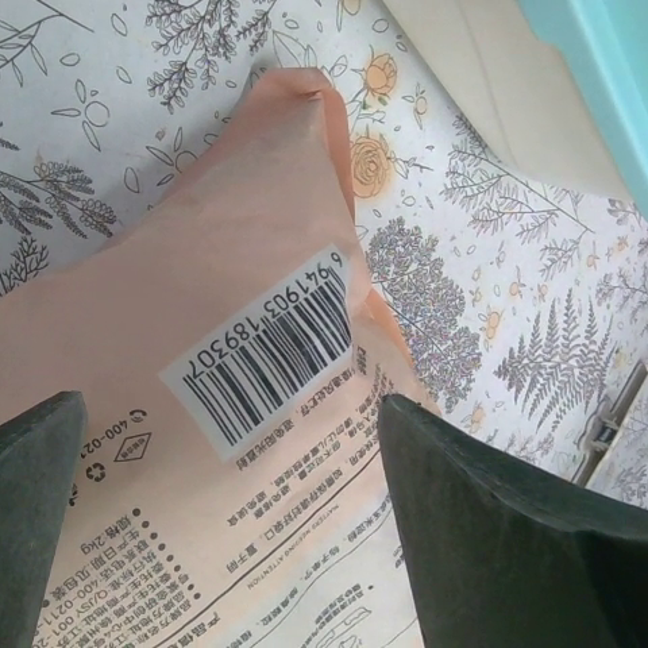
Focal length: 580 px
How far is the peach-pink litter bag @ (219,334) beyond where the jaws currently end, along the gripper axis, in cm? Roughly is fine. 2
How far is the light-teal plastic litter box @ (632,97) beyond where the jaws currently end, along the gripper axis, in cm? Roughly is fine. 10
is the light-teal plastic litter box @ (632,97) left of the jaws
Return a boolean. false
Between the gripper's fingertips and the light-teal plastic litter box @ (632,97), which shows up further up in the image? the light-teal plastic litter box @ (632,97)
